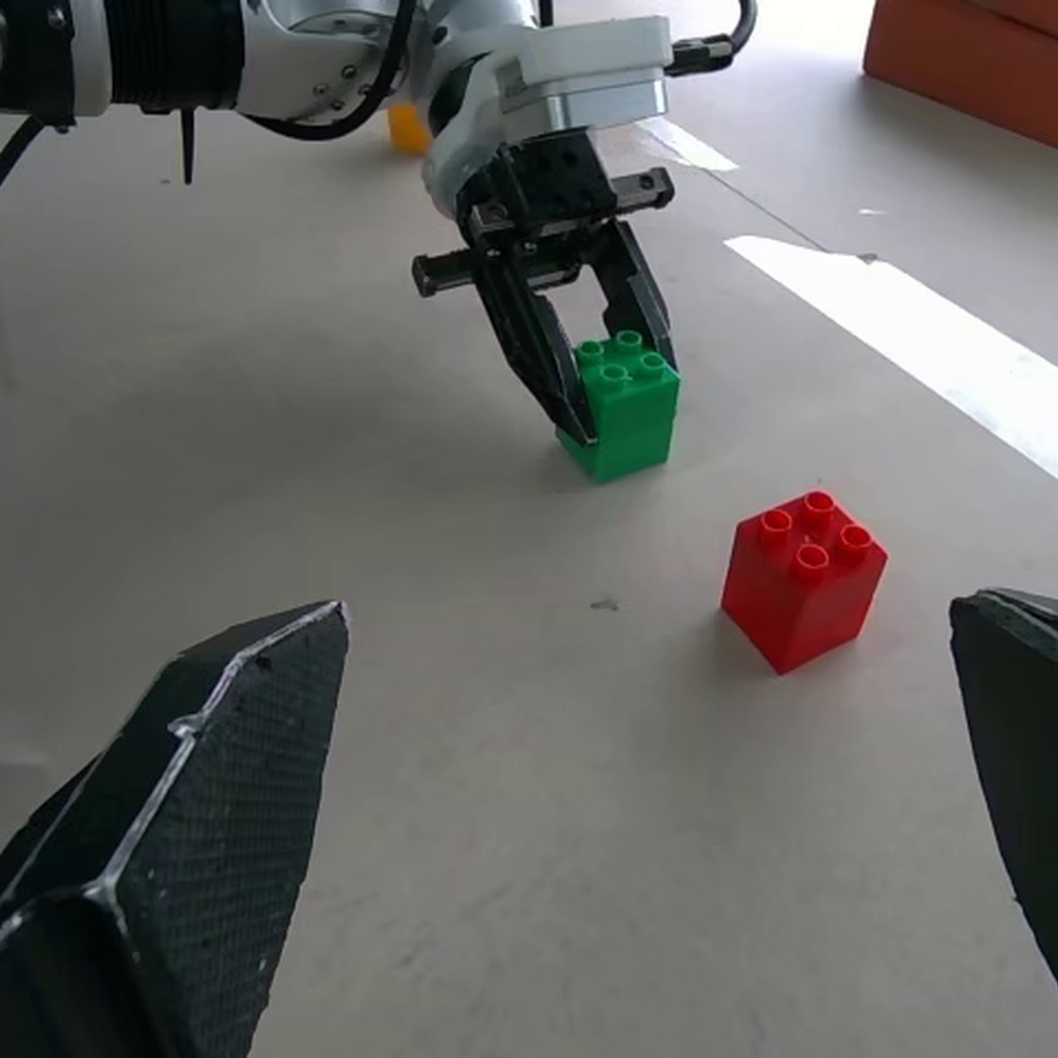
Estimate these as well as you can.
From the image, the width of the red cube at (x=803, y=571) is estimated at 1.8 in.
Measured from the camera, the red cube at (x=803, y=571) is 8.9 in away.
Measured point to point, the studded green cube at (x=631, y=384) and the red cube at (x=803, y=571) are 3.7 in apart.
